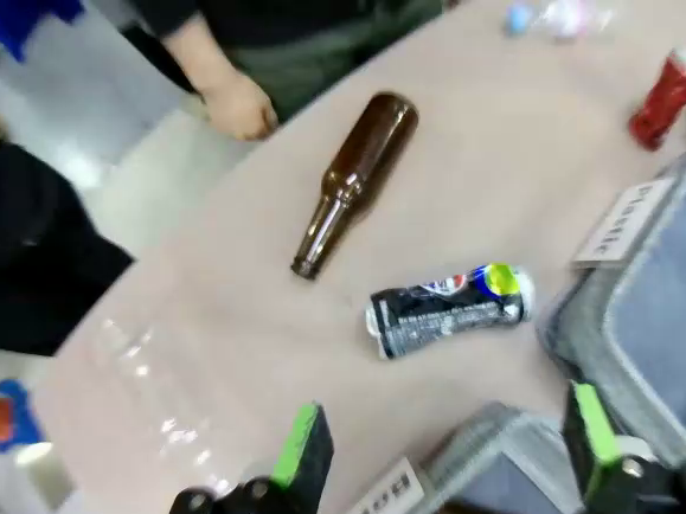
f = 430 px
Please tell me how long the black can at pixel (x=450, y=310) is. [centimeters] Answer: approx. 13.7 cm
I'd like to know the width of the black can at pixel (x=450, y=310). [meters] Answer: approx. 0.045 m
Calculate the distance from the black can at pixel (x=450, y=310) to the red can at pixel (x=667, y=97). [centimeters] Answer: approx. 32.9 cm
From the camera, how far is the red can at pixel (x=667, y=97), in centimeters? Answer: approx. 33.9 cm
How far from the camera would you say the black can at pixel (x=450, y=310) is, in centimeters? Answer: approx. 33.2 cm
